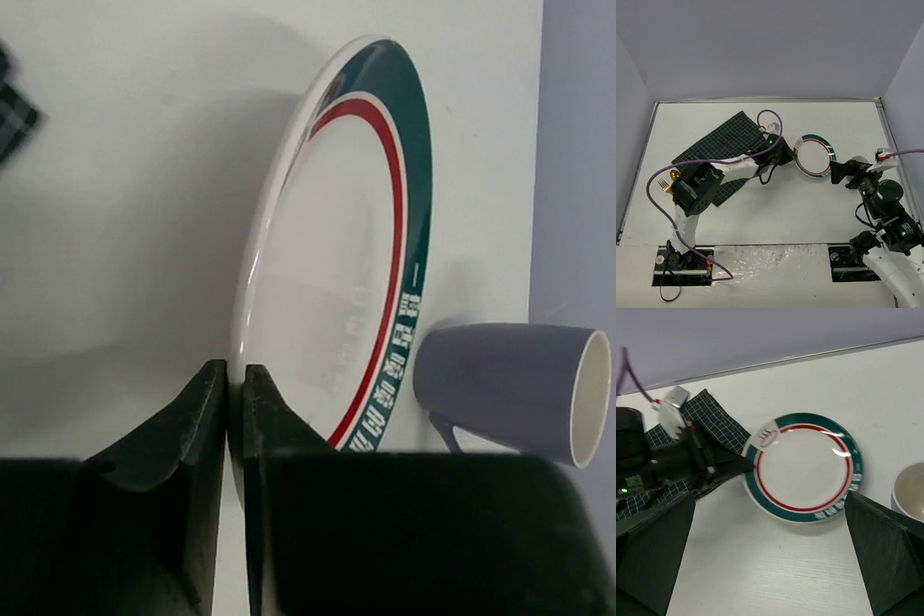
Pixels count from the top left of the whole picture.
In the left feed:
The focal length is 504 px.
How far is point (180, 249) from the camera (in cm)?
20.3
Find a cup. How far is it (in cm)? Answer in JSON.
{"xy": [503, 391], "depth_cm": 29.6}
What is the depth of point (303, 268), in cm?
18.8
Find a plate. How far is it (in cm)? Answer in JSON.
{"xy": [338, 258], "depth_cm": 21.0}
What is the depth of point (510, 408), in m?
0.29
